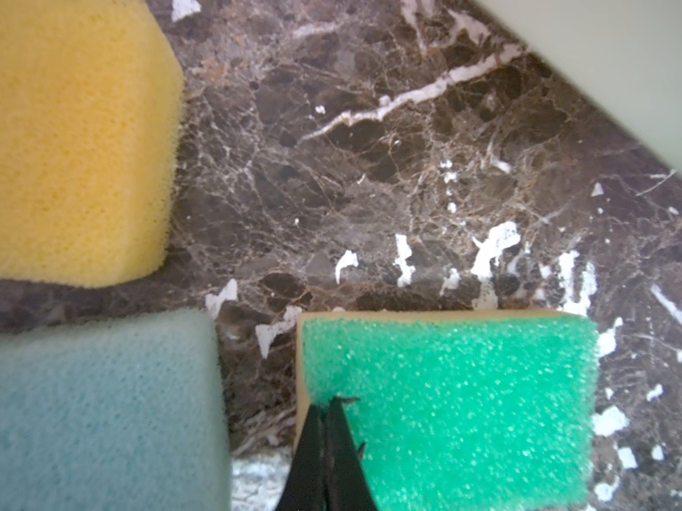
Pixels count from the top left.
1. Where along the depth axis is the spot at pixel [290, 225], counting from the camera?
About 10.5 cm.
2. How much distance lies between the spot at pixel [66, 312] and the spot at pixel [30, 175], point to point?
I'd say 4.6 cm.
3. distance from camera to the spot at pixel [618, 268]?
Somewhere near 14.7 cm.
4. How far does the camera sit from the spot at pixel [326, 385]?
About 8.9 cm.
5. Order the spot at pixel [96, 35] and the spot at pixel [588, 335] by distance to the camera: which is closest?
That would be the spot at pixel [96, 35].
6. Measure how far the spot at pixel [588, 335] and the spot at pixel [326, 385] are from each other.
Around 9.4 cm.
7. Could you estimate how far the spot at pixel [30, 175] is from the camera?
The spot at pixel [30, 175] sits about 6.2 cm away.
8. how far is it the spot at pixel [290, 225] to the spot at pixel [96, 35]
6.9 cm or so.
